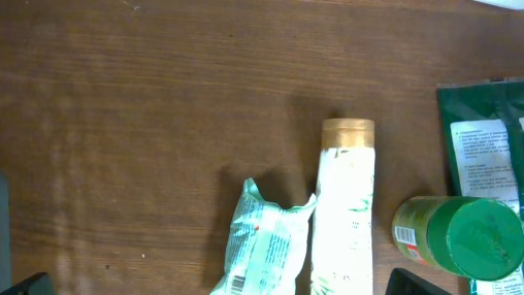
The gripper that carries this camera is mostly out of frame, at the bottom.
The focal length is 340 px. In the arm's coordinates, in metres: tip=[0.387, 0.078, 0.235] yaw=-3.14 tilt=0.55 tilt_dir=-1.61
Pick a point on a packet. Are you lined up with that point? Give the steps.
Packet: at (266, 247)
Spot straight below the gripper: (215, 228)
Error right in the image ≈ 0.047 m
Error up in the image ≈ -0.014 m
Image right, in the arm's axes = (cos(yaw), sin(yaw)) = (cos(-3.14), sin(-3.14)) = (-1.000, -0.002)
Image up, in the arm's axes = (-sin(yaw), cos(yaw)) = (0.002, -1.000)
Move = error right * image right + error up * image up = 0.047 * (-1.000, -0.002) + (-0.014) * (0.002, -1.000) = (-0.047, 0.014) m
Target = tip + move = (0.387, 0.078) + (-0.047, 0.014) = (0.340, 0.092) m
Length of the move = sqrt((-0.047)^2 + 0.014^2) = 0.049 m
Lined up (within 0.02 m)? 0.049 >= 0.02, so no
